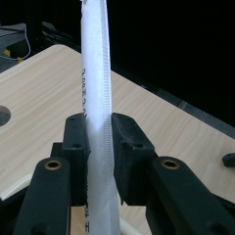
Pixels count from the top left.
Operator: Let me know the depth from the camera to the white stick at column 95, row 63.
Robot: 4.5 in
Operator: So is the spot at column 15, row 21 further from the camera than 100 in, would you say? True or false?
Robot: false
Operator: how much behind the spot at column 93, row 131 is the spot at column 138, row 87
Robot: 13.8 in
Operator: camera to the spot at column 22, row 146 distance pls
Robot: 12.0 in
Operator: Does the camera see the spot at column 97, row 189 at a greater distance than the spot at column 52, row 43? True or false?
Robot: false
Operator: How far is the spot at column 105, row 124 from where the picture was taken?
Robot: 4.1 in
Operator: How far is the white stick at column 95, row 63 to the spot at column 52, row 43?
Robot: 60.8 in
